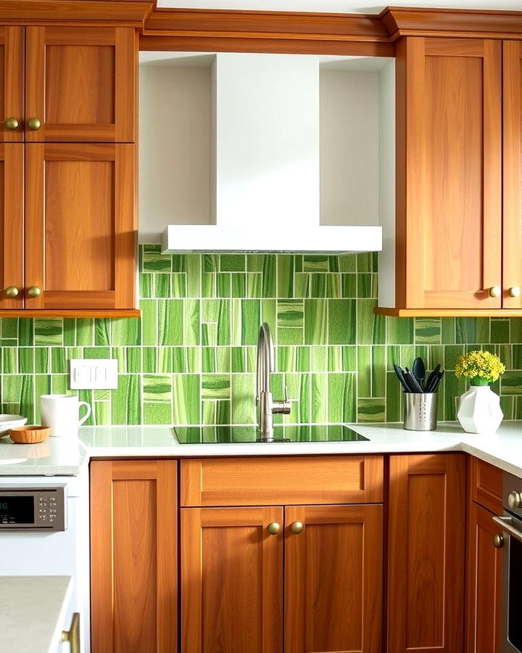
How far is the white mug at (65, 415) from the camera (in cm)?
303.5
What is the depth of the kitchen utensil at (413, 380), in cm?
322.7
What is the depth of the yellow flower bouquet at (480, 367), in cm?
312.7
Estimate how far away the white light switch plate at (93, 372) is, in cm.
329.5
